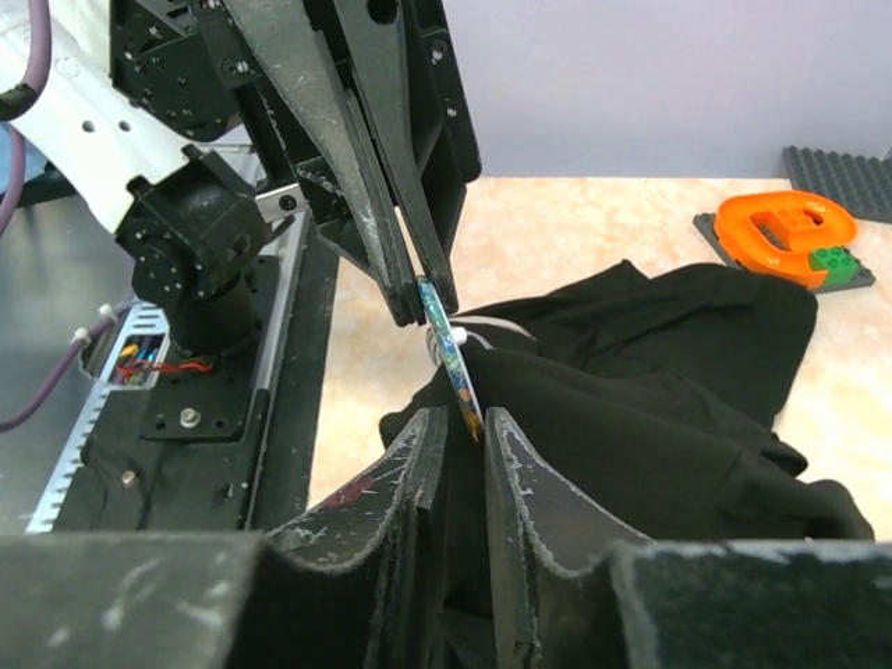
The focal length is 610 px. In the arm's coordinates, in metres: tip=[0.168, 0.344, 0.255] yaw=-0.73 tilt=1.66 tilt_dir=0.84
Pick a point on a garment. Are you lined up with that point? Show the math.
Garment: pixel (641, 383)
Spot straight below the gripper: below the picture
Error right in the picture: about 0.136 m
Error up in the picture: about 0.189 m
Picture right, in the arm's axes = (cos(yaw), sin(yaw)) = (cos(-0.73), sin(-0.73)) = (0.745, -0.667)
Picture up, in the arm's axes = (-sin(yaw), cos(yaw)) = (0.667, 0.745)
Move = error right * picture right + error up * picture up = 0.136 * (0.745, -0.667) + 0.189 * (0.667, 0.745) = (0.227, 0.050) m
New position = tip + move = (0.168, 0.344) + (0.227, 0.050) = (0.395, 0.394) m
Length of the move = sqrt(0.227^2 + 0.050^2) = 0.232 m
Lined up (within 0.02 m)? 0.232 >= 0.02, so no
